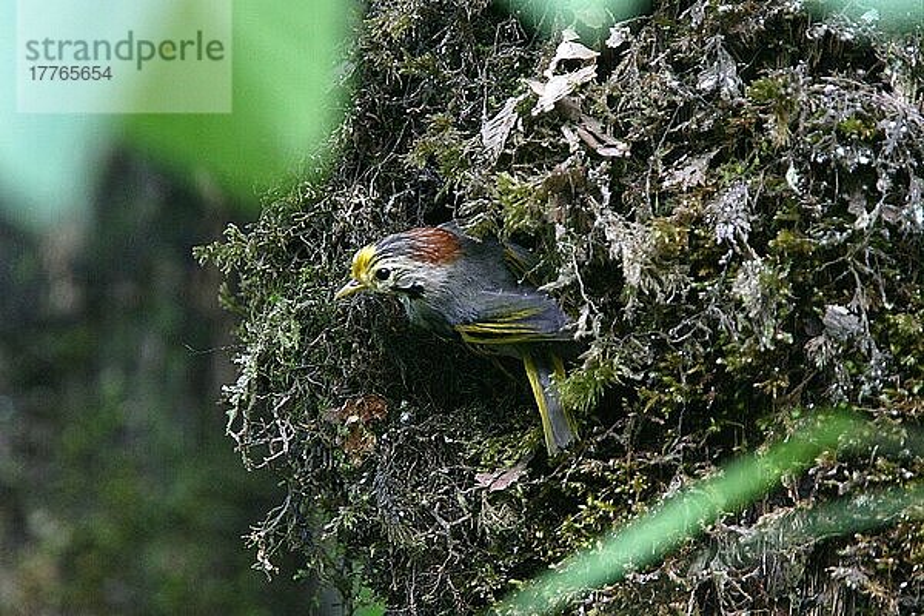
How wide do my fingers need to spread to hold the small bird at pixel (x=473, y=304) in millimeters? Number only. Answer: 43
